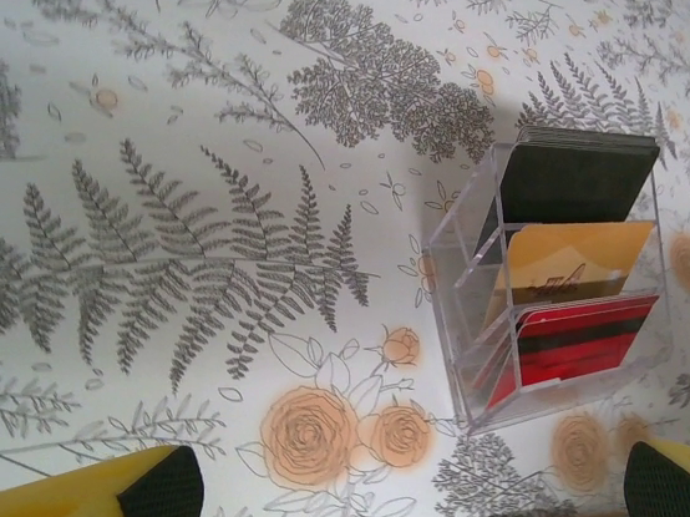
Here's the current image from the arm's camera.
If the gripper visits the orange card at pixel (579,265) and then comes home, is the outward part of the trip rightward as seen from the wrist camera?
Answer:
yes
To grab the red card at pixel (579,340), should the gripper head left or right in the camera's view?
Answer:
right
